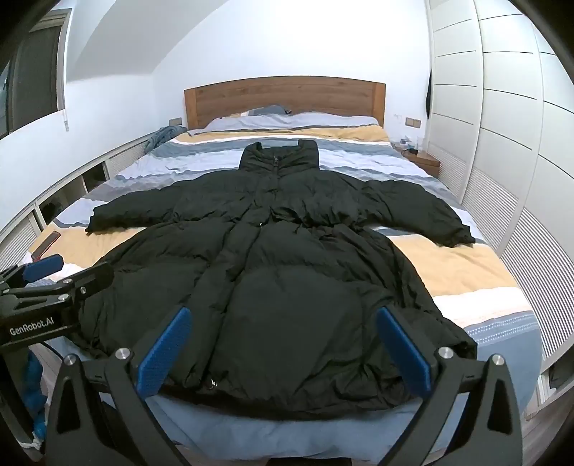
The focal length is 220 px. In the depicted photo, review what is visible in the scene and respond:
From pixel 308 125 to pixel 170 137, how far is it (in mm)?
1232

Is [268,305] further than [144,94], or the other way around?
[144,94]

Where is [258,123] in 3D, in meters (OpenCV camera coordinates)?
(-0.203, -0.918, 1.526)

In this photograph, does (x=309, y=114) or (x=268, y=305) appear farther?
(x=309, y=114)

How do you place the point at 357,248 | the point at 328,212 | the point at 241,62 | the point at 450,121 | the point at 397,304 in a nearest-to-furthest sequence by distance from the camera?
the point at 397,304
the point at 357,248
the point at 328,212
the point at 450,121
the point at 241,62

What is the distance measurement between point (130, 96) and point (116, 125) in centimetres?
34.5

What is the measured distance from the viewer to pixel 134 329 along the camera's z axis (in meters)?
0.20

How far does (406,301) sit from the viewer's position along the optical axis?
0.887 ft

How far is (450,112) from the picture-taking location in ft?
3.72

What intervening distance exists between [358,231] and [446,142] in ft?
5.41

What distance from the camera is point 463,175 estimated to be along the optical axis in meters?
1.13

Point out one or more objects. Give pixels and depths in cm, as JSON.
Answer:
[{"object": "nightstand", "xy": [423, 160], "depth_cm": 141.2}]

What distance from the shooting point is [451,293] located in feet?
1.01

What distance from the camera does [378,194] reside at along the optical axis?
0.50m

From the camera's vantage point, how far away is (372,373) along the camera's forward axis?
0.18 meters

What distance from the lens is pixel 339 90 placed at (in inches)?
58.41

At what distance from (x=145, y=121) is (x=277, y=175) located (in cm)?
193.1

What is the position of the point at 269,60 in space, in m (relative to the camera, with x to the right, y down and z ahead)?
(-0.129, -1.548, 1.410)
